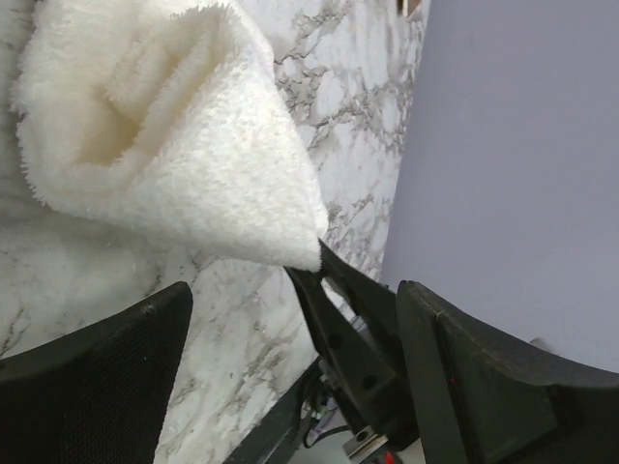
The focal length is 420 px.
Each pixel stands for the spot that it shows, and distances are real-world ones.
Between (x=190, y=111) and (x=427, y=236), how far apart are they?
0.74 meters

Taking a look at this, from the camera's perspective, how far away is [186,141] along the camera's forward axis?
132 millimetres

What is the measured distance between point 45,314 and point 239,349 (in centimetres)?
19.4

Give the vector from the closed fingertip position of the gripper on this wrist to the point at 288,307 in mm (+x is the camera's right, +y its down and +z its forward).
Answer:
(-16, 59, 288)

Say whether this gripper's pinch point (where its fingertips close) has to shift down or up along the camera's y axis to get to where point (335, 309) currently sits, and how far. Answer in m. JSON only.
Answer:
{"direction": "down", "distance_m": 0.021}

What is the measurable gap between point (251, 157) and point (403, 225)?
70.6 centimetres

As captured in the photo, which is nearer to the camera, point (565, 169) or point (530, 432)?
point (530, 432)

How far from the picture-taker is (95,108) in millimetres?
152

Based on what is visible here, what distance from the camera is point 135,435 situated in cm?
10.0

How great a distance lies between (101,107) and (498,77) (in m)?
0.73

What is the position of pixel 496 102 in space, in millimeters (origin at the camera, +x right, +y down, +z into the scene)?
(326, -225, 726)

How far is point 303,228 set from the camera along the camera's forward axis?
20.9 centimetres

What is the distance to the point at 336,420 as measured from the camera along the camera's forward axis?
673mm

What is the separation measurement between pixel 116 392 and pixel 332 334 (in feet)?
0.44

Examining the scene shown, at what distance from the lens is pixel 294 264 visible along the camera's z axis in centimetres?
22.4

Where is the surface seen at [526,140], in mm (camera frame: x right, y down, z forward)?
(375, -158, 718)

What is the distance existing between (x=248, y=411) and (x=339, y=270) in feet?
0.80

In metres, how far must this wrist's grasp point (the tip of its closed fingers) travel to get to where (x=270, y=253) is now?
0.05

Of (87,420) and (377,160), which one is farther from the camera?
(377,160)

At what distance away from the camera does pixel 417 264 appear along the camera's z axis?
2.750 ft

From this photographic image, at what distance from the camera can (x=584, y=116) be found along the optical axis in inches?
26.69

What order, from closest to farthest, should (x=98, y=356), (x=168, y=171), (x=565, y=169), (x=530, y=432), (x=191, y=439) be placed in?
(x=530, y=432) < (x=98, y=356) < (x=168, y=171) < (x=191, y=439) < (x=565, y=169)

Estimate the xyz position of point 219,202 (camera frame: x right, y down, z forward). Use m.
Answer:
(-0.033, -0.011, 0.153)

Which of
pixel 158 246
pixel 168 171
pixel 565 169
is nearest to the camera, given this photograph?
pixel 168 171

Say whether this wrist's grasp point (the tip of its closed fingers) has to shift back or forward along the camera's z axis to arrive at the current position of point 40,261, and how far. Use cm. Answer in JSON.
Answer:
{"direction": "forward", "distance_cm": 2.6}

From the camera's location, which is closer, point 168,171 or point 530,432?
point 530,432

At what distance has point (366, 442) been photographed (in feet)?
0.61
